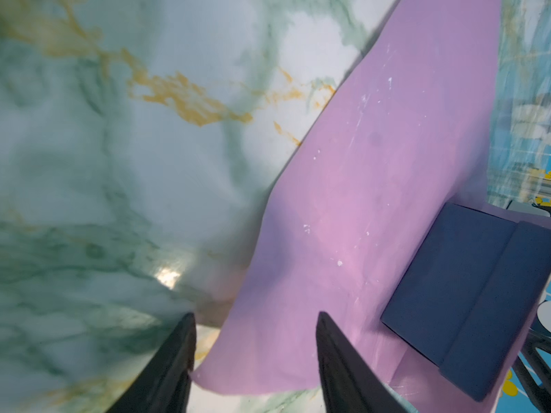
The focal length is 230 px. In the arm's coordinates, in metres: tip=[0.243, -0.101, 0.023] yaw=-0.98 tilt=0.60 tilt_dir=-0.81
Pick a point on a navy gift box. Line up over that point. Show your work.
Navy gift box: pixel (467, 293)
Going straight down, the gripper lands at: (234, 301)
Offset right in the image ~ 0.189 m
Offset up in the image ~ -0.059 m (as if seen from straight overhead; perspective puts the point's pixel above the landing spot)
Image right, in the arm's axes = (cos(yaw), sin(yaw)) = (cos(-0.98), sin(-0.98)) = (0.557, -0.830)
Image up, in the arm's axes = (-sin(yaw), cos(yaw)) = (0.830, 0.557)
Move = offset right * image right + offset up * image up = 0.189 * (0.557, -0.830) + (-0.059) * (0.830, 0.557) = (0.056, -0.190) m
Goal = tip + move = (0.243, -0.101) + (0.056, -0.190) = (0.299, -0.291) m
Length of the move = sqrt(0.056**2 + (-0.190)**2) = 0.198 m
Lined up before moving (within 0.02 m)? 0.198 >= 0.02, so no
